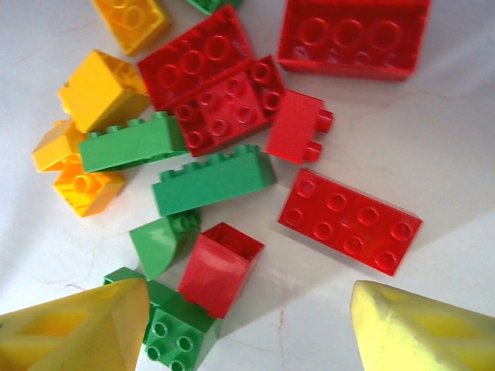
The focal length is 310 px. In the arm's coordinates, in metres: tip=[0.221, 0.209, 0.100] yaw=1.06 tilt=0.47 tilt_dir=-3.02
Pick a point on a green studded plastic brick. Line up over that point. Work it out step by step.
Green studded plastic brick: pixel (240, 173)
Going straight down, the gripper lands at: (294, 229)
Gap right in the image ≈ -0.023 m
Gap up in the image ≈ 0.034 m
Image right, in the arm's axes = (cos(yaw), sin(yaw)) = (cos(1.06), sin(1.06)) = (0.489, 0.872)
Image up, in the arm's axes = (-sin(yaw), cos(yaw)) = (-0.872, 0.489)
Move = gap right * image right + gap up * image up = -0.023 * (0.489, 0.872) + 0.034 * (-0.872, 0.489) = (-0.041, -0.003) m
Goal = tip + move = (0.221, 0.209) + (-0.041, -0.003) = (0.180, 0.206) m
Distance to move = sqrt((-0.041)^2 + (-0.003)^2) = 0.041 m
Lined up before moving (within 0.02 m)? 0.041 >= 0.02, so no
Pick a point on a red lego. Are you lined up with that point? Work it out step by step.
Red lego: pixel (370, 231)
Going straight down, the gripper lands at: (294, 229)
Gap right in the image ≈ 0.041 m
Gap up in the image ≈ 0.007 m
Image right, in the arm's axes = (cos(yaw), sin(yaw)) = (cos(1.06), sin(1.06)) = (0.489, 0.872)
Image up, in the arm's axes = (-sin(yaw), cos(yaw)) = (-0.872, 0.489)
Move = gap right * image right + gap up * image up = 0.041 * (0.489, 0.872) + 0.007 * (-0.872, 0.489) = (0.014, 0.039) m
Goal = tip + move = (0.221, 0.209) + (0.014, 0.039) = (0.235, 0.248) m
Distance to move = sqrt(0.014^2 + 0.039^2) = 0.041 m
Lined up (within 0.02 m)? 0.041 >= 0.02, so no
